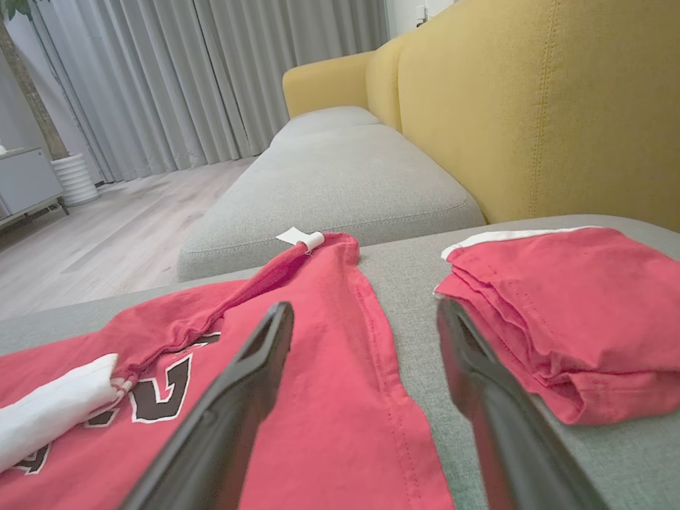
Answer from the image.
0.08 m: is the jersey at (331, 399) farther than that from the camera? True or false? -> True.
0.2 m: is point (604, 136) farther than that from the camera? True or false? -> True.
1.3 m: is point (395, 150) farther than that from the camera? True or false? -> False.
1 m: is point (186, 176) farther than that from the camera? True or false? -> True.
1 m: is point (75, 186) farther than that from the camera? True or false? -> True.
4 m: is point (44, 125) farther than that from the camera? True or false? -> False.
